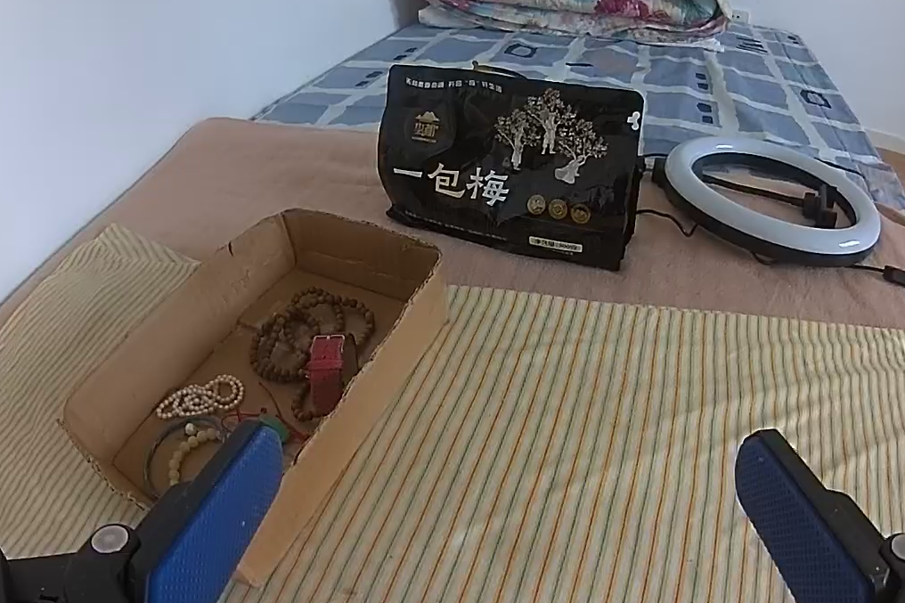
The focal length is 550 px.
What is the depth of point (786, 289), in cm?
44.6
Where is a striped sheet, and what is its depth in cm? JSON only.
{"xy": [532, 598], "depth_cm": 25.4}
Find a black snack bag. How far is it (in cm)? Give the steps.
Position in the image: (497, 159)
Edges: (496, 247), (521, 77)
Size in pixels = sqrt((521 - 496)^2 + (247 - 77)^2) = 172 px
Physical size: about 15.2 cm
Distance from the camera = focal length * physical size / size in pixels = 550 * 15.2 / 172 = 48.6 cm
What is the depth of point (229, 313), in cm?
40.5
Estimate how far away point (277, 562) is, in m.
0.259
